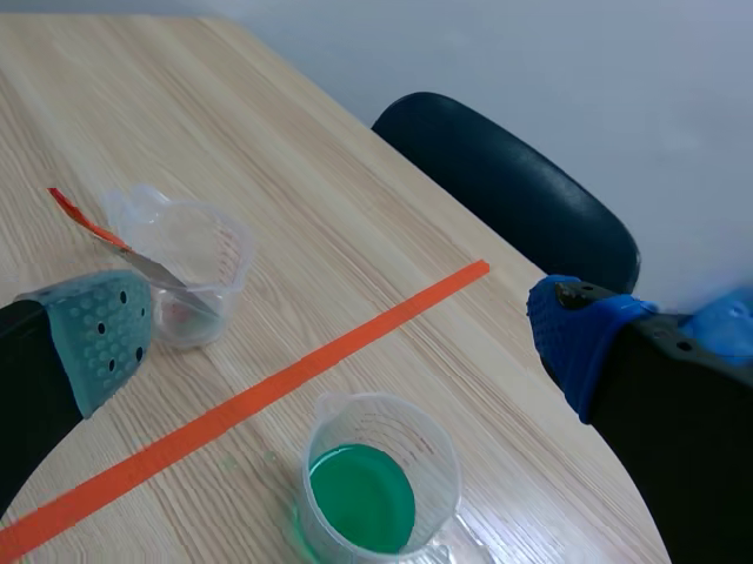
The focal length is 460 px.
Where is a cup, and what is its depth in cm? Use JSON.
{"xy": [200, 243], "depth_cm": 38.9}
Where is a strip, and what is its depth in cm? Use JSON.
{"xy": [87, 498], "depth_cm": 28.0}
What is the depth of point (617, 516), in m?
0.376
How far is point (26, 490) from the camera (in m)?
0.275
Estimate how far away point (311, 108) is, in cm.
67.6
